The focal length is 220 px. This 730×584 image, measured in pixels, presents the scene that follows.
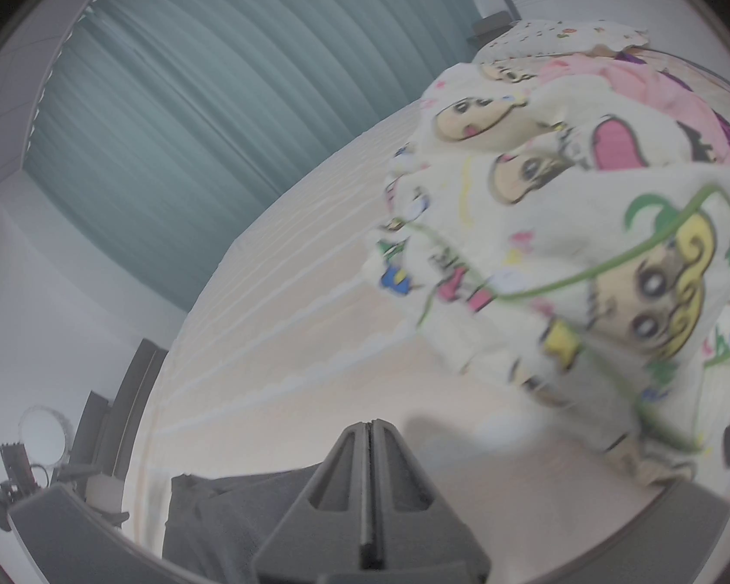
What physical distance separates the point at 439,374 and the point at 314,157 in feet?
4.850

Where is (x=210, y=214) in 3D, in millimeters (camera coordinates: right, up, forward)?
(-1105, 574, 1380)

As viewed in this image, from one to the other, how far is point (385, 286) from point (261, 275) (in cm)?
32.6

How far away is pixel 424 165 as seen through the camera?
12.8cm

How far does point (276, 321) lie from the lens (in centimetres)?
25.2

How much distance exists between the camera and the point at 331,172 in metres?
0.635

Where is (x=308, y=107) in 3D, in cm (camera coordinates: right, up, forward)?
(-31.5, 105.2, 105.5)

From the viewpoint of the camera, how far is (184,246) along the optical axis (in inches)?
58.88

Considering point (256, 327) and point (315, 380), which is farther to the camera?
point (256, 327)

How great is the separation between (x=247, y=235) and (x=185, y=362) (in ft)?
2.277

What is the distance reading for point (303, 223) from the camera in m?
0.435

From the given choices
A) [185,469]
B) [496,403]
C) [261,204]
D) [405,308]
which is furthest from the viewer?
[261,204]

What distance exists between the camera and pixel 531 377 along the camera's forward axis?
0.069 meters

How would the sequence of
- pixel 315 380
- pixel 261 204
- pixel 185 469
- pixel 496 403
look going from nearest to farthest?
1. pixel 496 403
2. pixel 315 380
3. pixel 185 469
4. pixel 261 204

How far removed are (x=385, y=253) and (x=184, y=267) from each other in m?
2.158

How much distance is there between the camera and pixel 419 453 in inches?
3.55

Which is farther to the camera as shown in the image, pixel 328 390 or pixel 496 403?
pixel 328 390

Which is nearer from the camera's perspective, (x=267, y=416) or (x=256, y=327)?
(x=267, y=416)

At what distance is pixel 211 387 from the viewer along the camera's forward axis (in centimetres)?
25.7

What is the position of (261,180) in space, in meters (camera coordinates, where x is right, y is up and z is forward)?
(-0.659, 0.728, 1.295)

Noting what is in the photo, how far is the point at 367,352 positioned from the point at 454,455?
84mm

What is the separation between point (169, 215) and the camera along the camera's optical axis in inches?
51.38

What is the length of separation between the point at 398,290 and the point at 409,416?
0.241 feet
